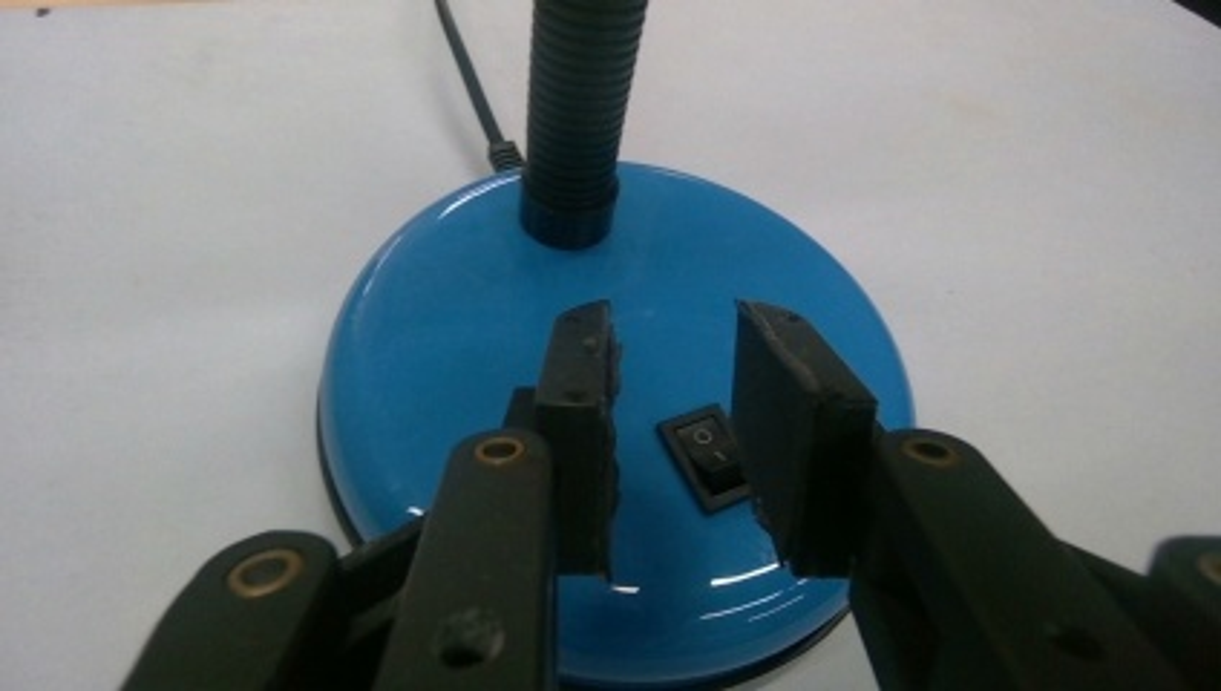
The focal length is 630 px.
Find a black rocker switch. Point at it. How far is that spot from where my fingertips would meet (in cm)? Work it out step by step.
Where the fingertips would meet: pixel (666, 356), depth ≈ 11.2 cm
Black rocker switch: pixel (698, 436), depth ≈ 12.5 cm
Ahead = object depth - fingertip depth = 12.5 - 11.2 = 1.3 cm
Right of the fingertips ≈ 0.8 cm
Down from the fingertips ≈ 1.6 cm
Distance = sqrt(ahead^2 + right^2 + down^2) = sqrt(1.3^2 + 0.8^2 + 1.6^2) = 2.2 cm
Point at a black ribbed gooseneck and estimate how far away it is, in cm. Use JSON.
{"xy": [586, 30], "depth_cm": 11.8}
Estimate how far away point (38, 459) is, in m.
0.132
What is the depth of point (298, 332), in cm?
16.0
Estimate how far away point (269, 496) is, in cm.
13.3
